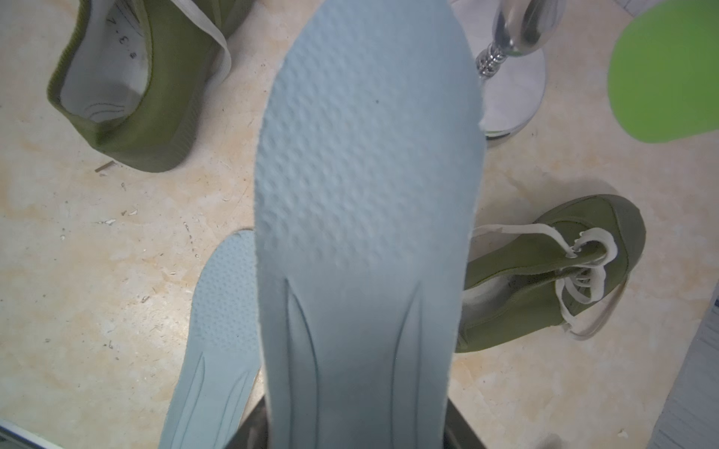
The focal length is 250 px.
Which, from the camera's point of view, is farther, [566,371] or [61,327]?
[566,371]

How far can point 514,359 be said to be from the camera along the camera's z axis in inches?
11.13

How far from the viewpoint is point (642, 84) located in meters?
0.152

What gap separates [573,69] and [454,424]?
39.7 centimetres

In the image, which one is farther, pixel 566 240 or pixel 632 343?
pixel 632 343

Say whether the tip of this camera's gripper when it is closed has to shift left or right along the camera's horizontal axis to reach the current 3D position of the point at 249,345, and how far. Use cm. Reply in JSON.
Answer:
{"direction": "left", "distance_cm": 10.6}

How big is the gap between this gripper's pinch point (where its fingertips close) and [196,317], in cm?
21.9

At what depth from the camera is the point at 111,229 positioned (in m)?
0.241

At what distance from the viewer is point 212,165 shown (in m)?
0.252

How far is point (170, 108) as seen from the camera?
0.204 metres

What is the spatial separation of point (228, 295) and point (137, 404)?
127mm

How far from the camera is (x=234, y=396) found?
245mm

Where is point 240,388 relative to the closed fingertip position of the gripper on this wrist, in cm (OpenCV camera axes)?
(-11.3, 8.9, 15.1)

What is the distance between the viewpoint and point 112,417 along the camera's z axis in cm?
23.9

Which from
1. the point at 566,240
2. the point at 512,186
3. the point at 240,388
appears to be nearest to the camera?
the point at 566,240

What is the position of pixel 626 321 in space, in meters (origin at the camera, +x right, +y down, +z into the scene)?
(0.323, 0.095, 0.299)

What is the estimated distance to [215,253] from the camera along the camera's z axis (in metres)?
0.250

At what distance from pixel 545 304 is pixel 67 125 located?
482mm

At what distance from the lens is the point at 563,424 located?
0.944 ft

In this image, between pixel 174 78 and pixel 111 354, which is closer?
pixel 174 78

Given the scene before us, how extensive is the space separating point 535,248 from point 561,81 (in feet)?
0.677

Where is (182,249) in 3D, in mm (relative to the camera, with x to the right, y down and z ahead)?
(-170, 13, 248)

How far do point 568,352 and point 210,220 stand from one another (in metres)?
0.417

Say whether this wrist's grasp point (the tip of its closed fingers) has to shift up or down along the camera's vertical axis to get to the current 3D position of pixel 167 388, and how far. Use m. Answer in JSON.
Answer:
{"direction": "down", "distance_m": 0.088}

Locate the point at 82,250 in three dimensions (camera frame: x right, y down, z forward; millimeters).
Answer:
(-259, 14, 238)

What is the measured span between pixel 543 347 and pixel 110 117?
1.551ft

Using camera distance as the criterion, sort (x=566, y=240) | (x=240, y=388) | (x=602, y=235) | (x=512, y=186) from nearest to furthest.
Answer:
1. (x=602, y=235)
2. (x=566, y=240)
3. (x=240, y=388)
4. (x=512, y=186)
